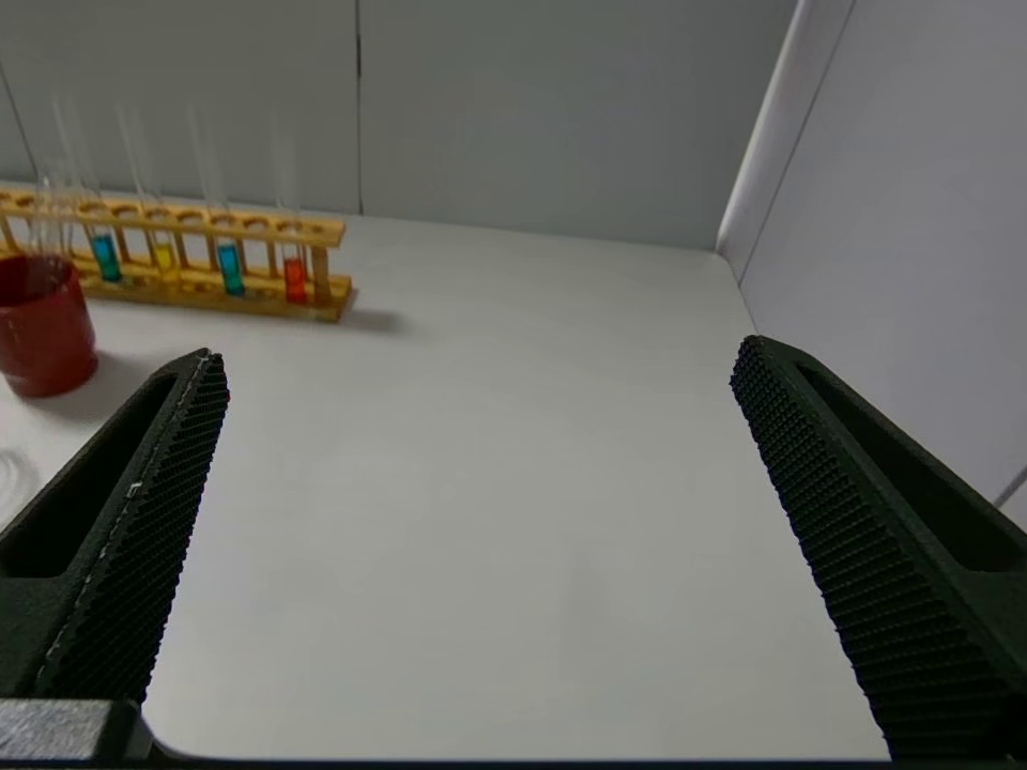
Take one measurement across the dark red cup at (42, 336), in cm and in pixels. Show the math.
Actual span: about 11.1 cm
Edges: (4, 259), (69, 389)
Span in pixels = sqrt((69 - 4)^2 + (389 - 259)^2) = 145 px
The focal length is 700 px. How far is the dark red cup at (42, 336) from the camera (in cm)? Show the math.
Distance = focal length * actual span / span in pixels = 700 * 11.1 / 145 = 53.6 cm
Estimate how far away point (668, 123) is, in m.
0.693
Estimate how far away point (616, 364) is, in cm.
61.7
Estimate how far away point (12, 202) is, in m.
0.605
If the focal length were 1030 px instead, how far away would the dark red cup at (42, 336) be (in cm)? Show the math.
Distance = focal length * actual span / span in pixels = 1030 * 11.1 / 145 = 78.8 cm
